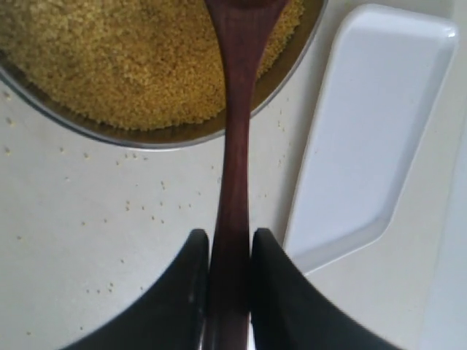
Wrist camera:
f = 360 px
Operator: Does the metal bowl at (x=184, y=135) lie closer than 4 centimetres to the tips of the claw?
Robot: no
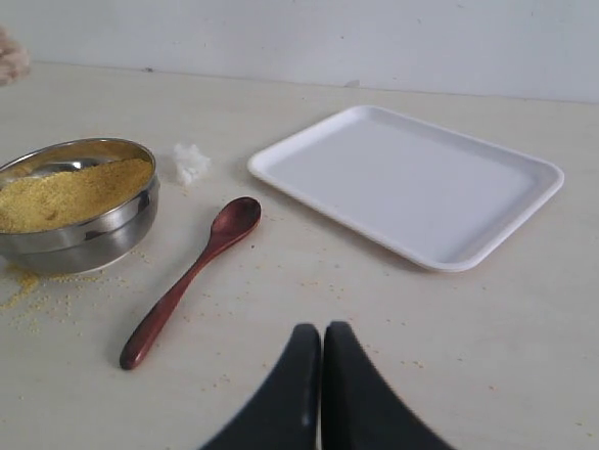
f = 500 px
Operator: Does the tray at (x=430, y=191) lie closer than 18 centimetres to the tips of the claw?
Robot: no
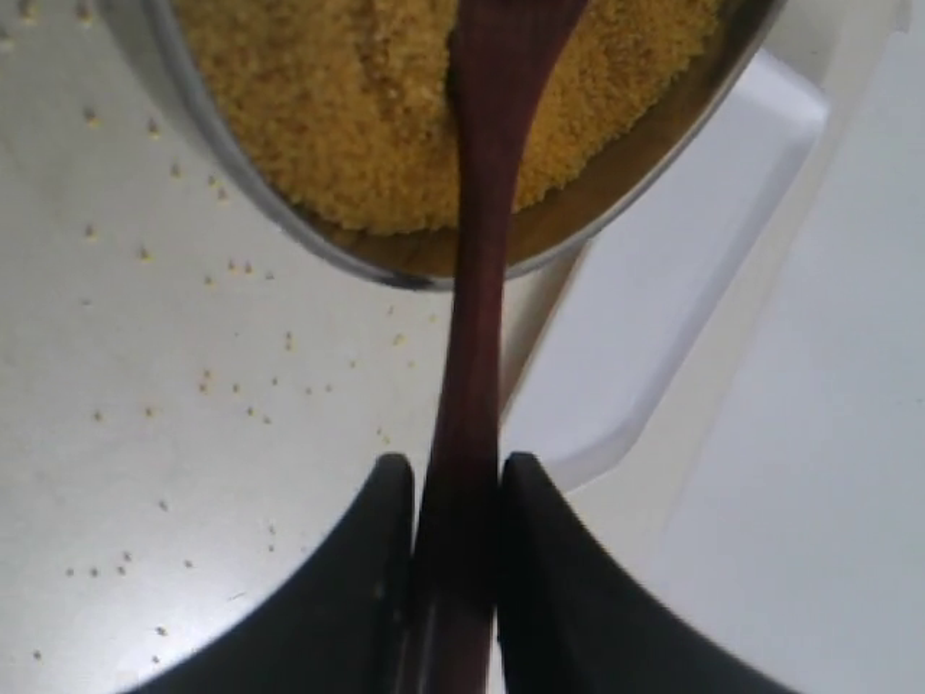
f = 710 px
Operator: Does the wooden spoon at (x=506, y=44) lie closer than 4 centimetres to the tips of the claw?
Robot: no
